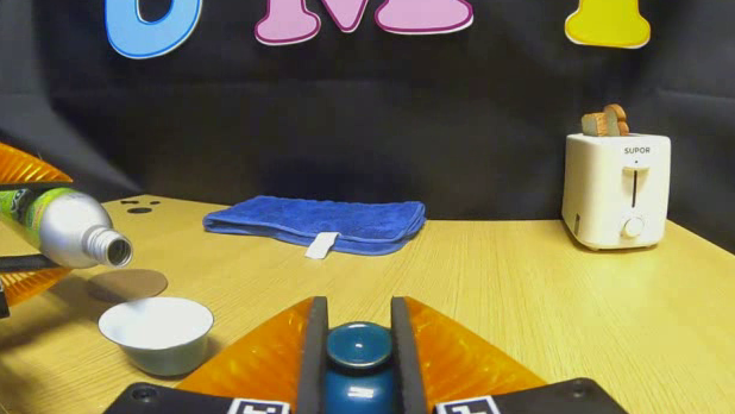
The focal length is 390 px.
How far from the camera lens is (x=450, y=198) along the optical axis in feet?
2.14

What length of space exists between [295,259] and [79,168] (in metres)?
0.77

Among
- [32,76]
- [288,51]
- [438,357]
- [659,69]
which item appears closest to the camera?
[438,357]

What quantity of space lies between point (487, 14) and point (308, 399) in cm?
58.6

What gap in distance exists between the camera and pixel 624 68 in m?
0.46

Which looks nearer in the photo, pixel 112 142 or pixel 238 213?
pixel 238 213

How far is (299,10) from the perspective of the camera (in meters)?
0.56

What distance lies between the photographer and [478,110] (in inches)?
22.35

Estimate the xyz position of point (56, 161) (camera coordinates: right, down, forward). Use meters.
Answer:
(-0.848, -0.090, 0.785)

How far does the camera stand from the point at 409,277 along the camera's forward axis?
0.44 m

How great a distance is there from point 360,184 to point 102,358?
1.750 feet

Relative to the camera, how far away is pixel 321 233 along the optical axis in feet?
1.86

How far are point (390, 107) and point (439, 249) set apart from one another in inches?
10.66

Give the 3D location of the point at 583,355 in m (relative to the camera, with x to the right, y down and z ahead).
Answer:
(0.156, 0.133, 0.231)

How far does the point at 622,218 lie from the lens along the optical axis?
1.268 ft

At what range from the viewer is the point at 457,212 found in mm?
660

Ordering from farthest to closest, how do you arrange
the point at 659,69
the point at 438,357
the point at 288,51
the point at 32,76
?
1. the point at 32,76
2. the point at 288,51
3. the point at 659,69
4. the point at 438,357

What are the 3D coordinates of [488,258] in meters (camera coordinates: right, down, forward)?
(0.154, 0.080, 0.473)

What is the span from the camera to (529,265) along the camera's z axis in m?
0.43

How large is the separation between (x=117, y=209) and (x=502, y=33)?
0.88m

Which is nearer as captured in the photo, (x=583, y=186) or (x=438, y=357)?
(x=438, y=357)

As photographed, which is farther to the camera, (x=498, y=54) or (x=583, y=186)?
(x=498, y=54)

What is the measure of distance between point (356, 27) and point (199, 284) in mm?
491
